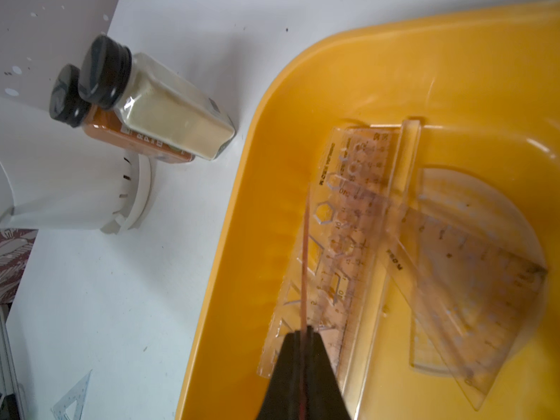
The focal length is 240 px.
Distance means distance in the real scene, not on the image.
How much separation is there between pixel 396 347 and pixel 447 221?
2.88 inches

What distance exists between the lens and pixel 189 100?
194 millimetres

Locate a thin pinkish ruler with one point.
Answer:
(304, 255)

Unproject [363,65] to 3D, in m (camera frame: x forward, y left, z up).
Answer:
(0.115, -0.042, 0.067)

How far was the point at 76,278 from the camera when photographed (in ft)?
1.254

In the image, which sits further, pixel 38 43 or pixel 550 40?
pixel 38 43

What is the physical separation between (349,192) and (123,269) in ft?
0.967

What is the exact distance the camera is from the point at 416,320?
129 mm

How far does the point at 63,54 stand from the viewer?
479 millimetres

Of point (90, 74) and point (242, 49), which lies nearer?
point (90, 74)

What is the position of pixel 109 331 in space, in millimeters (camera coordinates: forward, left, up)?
(311, 207, -138)

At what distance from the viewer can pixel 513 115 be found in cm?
10.7

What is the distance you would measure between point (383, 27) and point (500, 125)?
0.255ft

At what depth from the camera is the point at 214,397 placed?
0.467ft

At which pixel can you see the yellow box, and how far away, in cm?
(511, 71), 9.0 cm

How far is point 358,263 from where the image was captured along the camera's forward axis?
15.0 centimetres

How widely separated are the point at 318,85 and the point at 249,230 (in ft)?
0.285

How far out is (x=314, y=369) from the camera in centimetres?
7.1
